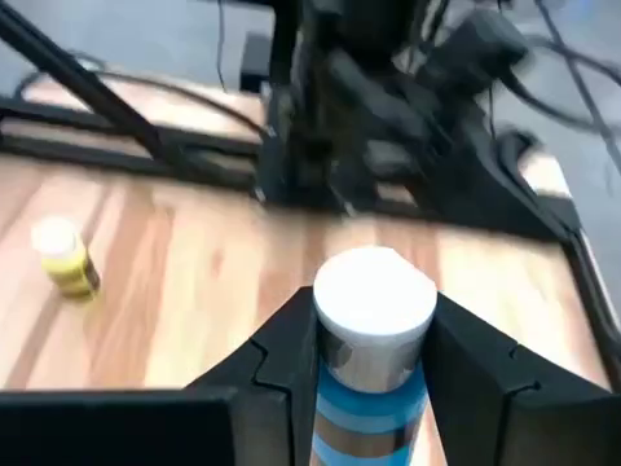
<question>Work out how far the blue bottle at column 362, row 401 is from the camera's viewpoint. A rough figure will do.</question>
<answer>98 mm</answer>
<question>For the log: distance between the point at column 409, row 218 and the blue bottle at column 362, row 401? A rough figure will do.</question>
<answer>442 mm</answer>
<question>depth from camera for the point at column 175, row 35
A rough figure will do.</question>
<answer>1921 mm</answer>
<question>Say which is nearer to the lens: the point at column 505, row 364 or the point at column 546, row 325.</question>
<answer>the point at column 505, row 364</answer>
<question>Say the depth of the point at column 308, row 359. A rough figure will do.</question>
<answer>77 mm</answer>
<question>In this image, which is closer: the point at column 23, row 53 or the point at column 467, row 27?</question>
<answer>the point at column 467, row 27</answer>
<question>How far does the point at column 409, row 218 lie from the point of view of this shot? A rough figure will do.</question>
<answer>522 mm</answer>
